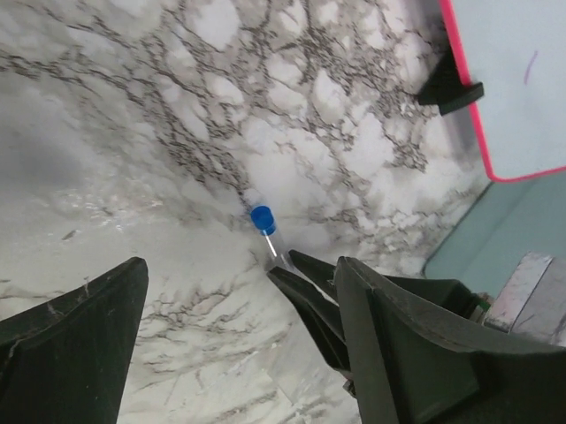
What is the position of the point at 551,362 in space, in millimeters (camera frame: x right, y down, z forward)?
(32, 18, 47)

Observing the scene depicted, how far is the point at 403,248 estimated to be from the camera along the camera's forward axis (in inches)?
16.31

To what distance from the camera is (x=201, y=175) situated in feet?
0.659

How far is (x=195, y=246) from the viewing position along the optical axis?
0.222 meters

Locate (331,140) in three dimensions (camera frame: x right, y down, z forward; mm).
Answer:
(31, -47, 256)

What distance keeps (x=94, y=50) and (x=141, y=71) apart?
0.066ft

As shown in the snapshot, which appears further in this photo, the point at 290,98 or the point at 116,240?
the point at 290,98

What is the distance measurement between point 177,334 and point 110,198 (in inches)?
4.50

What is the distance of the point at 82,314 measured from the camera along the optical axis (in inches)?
3.51

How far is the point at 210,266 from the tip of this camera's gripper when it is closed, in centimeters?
9.5

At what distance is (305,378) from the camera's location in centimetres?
41.2

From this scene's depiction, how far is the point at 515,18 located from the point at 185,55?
195mm

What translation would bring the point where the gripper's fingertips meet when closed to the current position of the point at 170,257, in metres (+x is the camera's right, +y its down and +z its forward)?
(-0.048, 0.005, 0.065)

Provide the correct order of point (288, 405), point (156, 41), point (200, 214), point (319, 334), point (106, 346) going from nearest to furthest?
point (106, 346) → point (156, 41) → point (200, 214) → point (319, 334) → point (288, 405)

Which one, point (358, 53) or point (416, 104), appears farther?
point (416, 104)

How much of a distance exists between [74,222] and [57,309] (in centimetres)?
9.2

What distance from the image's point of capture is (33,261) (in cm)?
16.3

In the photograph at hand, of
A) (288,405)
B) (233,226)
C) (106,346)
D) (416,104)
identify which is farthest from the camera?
(288,405)

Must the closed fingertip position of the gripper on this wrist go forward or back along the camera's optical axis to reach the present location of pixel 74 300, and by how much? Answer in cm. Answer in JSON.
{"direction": "back", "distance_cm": 5.4}

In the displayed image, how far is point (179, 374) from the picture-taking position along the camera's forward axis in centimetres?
26.9

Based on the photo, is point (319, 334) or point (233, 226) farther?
point (319, 334)

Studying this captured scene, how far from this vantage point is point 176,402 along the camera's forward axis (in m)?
0.281

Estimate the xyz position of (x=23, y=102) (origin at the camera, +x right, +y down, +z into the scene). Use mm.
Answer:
(-95, -40, 135)

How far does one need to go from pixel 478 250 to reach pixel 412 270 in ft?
0.250

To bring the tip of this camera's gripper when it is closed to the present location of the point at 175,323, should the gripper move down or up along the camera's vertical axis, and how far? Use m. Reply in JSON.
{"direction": "down", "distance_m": 0.051}

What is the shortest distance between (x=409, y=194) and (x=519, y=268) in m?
0.228

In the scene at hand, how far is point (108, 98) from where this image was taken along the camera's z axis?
153 mm
